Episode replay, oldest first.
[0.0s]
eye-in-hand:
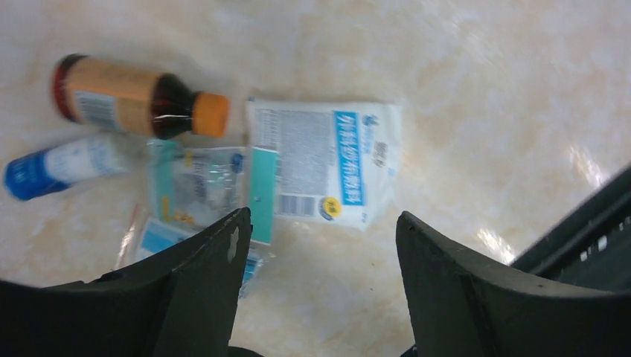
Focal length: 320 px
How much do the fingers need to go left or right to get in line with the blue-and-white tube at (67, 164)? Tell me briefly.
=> For the blue-and-white tube at (67, 164): 0.173 m left.
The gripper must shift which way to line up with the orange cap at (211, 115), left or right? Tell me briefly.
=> Going by the photo, left.
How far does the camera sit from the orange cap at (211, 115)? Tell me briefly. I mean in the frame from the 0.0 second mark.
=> Approximately 0.206 m.
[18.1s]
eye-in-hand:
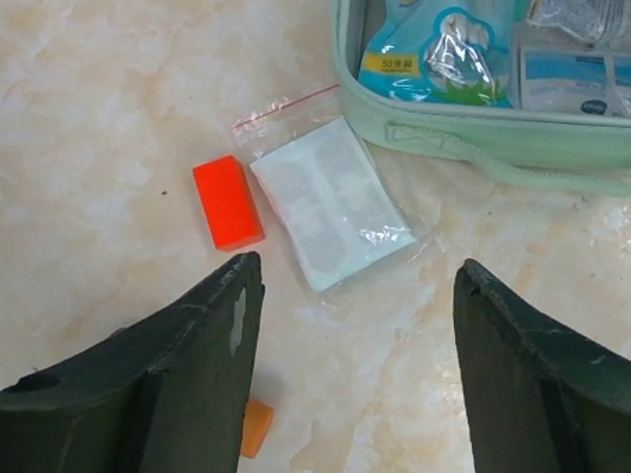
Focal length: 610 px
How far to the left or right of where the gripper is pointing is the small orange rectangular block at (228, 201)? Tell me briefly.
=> Close to 0.071 m left.
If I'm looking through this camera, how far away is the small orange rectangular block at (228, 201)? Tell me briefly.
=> 0.347 m, roughly.
